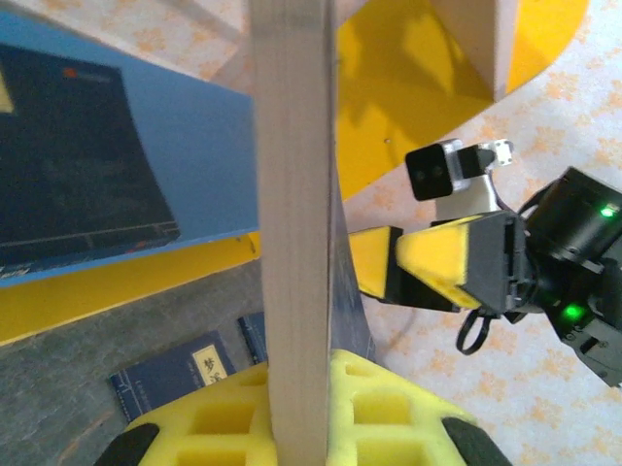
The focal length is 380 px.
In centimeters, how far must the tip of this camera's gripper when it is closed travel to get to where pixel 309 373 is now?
4.4

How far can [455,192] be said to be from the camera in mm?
288

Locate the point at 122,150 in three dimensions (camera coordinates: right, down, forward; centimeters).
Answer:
(-12.3, -5.6, 25.6)

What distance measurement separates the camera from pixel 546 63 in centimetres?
41.2

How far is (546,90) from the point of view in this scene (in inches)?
26.41

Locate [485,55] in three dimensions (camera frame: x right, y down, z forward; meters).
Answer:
(0.148, -0.147, 0.313)

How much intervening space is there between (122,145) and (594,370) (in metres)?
0.401

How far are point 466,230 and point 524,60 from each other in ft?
1.064

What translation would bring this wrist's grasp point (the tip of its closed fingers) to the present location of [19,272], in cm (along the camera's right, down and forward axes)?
(-14.1, -1.6, 9.1)

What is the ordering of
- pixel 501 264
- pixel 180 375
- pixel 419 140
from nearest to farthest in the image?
pixel 501 264, pixel 180 375, pixel 419 140

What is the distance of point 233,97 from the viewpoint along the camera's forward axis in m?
0.502

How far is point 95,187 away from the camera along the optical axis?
0.747 ft

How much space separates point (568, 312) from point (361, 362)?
307 mm

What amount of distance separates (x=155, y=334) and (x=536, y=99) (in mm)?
724

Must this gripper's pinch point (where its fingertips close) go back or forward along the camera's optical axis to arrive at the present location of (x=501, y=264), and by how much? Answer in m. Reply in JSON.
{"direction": "forward", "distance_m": 0.127}

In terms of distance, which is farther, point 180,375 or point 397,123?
point 397,123

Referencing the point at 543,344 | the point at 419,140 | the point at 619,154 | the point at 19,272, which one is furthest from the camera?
the point at 543,344

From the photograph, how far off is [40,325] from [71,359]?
0.040 meters

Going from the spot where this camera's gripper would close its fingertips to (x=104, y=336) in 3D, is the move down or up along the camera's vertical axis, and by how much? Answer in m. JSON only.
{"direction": "down", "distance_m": 0.062}

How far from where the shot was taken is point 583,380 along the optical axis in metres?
0.656

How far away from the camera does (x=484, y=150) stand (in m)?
0.277

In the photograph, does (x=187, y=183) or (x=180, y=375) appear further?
(x=180, y=375)

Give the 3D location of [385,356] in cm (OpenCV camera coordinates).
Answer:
(17.1, 26.5, 82.3)

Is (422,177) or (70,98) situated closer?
(70,98)

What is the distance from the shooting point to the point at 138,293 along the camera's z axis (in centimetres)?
40.0

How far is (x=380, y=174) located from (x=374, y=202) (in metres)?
0.323

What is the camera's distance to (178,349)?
40.2cm
